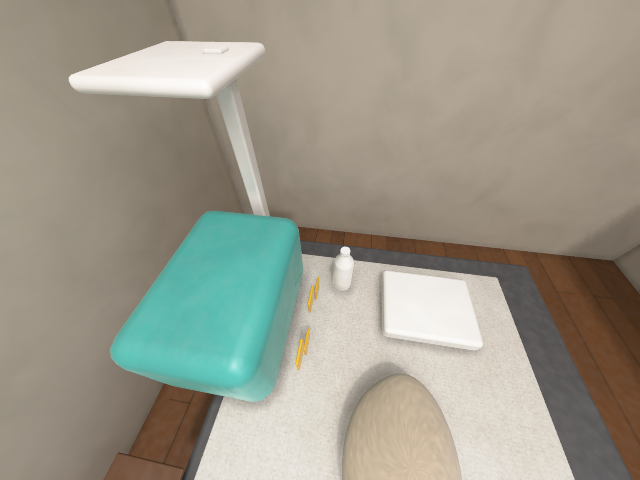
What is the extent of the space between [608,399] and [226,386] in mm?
2320

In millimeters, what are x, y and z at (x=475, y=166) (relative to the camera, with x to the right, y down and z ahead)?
(1128, -533, 1684)

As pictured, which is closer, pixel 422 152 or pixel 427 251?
pixel 422 152

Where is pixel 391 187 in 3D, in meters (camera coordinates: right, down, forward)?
(0.594, -0.436, 1.930)

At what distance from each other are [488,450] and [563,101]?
1788 millimetres

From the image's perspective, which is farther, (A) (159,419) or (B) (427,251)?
(B) (427,251)

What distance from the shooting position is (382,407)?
2.386 feet

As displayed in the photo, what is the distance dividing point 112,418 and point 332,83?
2.233m

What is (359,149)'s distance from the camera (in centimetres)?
172.6

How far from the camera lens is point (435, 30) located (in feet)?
3.889

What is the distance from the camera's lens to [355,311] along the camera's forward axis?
110.4 cm

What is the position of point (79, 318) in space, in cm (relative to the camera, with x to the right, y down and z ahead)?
(-103.8, 33.9, 100.2)

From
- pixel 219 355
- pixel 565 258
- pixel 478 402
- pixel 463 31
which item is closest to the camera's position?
pixel 219 355

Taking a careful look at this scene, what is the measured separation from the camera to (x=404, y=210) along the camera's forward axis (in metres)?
2.090

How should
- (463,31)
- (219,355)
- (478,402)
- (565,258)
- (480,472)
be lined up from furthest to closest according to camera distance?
(565,258), (463,31), (478,402), (480,472), (219,355)

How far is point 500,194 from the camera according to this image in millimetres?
1820

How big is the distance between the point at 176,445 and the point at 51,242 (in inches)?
50.78

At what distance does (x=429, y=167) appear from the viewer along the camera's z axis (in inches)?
68.72

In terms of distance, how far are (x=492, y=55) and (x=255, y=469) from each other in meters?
2.105

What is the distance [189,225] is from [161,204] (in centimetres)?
28.3

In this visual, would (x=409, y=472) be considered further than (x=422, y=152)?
No

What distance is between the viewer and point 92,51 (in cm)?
93.9

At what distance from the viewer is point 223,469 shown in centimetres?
76.1
